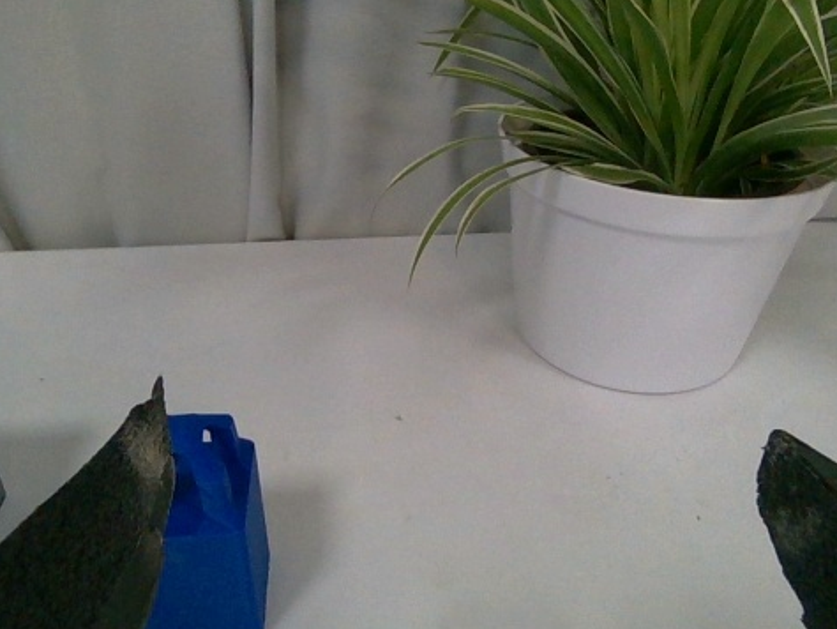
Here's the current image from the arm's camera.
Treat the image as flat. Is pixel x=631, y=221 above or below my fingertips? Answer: above
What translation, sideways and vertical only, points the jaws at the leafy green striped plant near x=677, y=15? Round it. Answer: right by 12cm, up by 2cm
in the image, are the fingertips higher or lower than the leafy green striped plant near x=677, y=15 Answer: lower
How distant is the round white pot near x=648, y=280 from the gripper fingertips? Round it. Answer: 29cm
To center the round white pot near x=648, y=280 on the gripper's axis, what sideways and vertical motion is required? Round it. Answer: right by 12cm, down by 11cm
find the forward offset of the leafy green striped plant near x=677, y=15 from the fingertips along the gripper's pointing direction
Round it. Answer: 26cm
